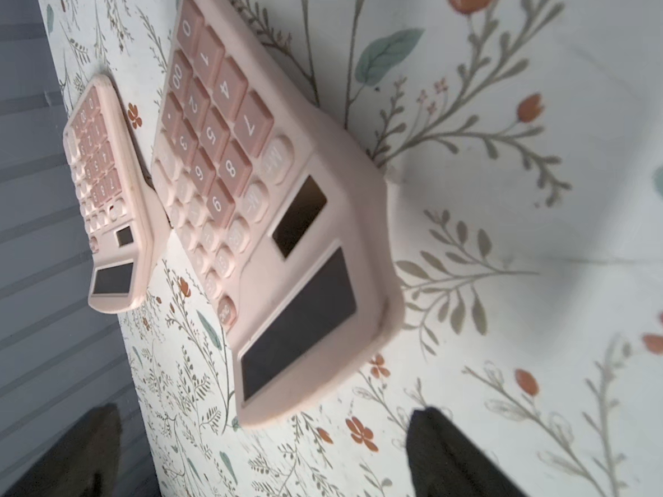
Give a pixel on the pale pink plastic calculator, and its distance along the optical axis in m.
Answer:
[270, 209], 0.134 m

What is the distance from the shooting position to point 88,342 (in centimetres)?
42.7

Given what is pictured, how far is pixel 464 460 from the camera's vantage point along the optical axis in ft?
0.270

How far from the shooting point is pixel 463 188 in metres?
0.120

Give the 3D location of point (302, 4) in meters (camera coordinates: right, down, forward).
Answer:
(-0.011, -0.079, 0.124)

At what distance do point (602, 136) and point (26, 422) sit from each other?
56.2 cm

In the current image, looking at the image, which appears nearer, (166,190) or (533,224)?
(533,224)

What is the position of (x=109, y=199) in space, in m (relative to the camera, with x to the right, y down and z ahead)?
(-0.161, -0.033, 0.247)

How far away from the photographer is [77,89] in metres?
0.268

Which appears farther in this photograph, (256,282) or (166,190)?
(166,190)

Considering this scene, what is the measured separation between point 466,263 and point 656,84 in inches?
2.39

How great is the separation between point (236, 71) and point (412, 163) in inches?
2.64

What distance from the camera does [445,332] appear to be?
14.6 cm

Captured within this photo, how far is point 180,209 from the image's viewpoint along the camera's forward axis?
0.631 feet

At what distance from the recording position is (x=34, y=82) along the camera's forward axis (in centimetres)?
28.0

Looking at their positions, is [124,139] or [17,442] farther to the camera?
[17,442]

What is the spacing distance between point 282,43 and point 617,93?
3.93 inches

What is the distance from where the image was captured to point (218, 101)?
0.136 metres
